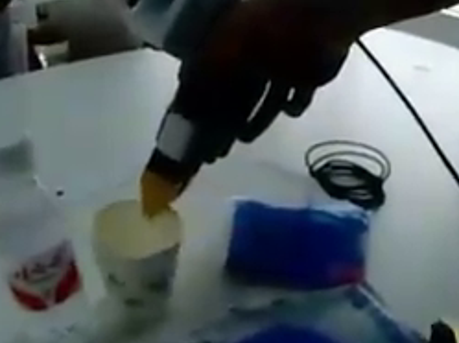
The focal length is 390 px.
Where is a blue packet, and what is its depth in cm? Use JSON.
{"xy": [294, 242], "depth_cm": 35.5}
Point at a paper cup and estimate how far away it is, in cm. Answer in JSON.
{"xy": [141, 251], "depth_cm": 27.3}
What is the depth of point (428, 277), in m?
0.326
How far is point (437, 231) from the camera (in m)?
0.381
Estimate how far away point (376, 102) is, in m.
0.696
